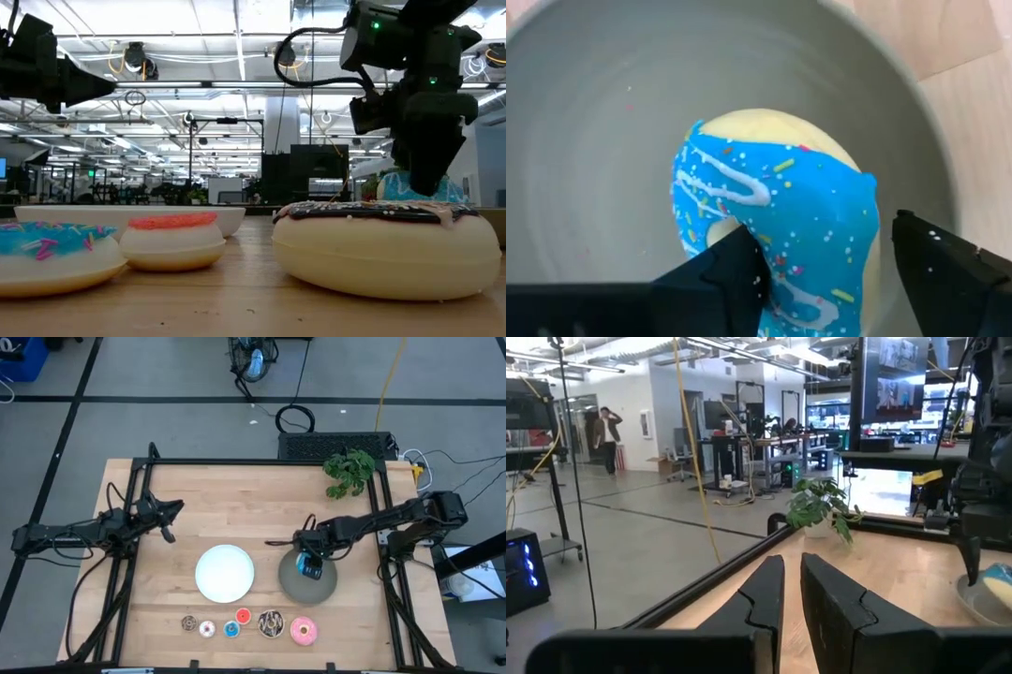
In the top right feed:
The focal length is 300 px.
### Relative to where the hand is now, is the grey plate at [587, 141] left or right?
left

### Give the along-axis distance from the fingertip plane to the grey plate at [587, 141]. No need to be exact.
0.03 m

